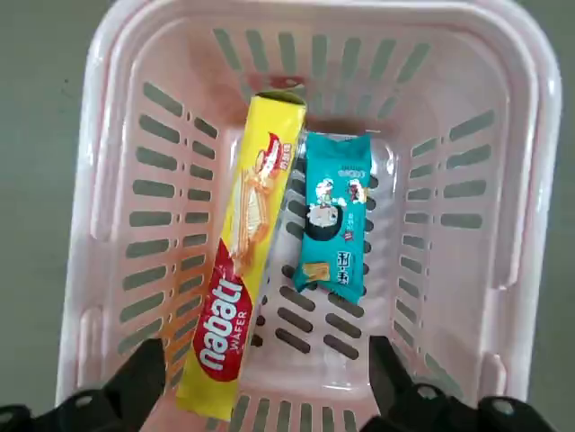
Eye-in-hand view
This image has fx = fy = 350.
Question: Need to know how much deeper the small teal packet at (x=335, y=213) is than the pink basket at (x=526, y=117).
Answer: 117 mm

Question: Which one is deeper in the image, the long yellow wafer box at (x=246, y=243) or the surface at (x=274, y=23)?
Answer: the long yellow wafer box at (x=246, y=243)

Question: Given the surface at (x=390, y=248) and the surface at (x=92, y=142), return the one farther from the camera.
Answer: the surface at (x=390, y=248)

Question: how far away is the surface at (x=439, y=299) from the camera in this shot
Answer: 198 mm

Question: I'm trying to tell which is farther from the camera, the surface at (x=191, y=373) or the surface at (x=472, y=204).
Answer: the surface at (x=191, y=373)

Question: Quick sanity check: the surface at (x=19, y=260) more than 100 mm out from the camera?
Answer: yes

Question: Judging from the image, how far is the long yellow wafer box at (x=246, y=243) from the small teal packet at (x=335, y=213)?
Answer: 83 mm

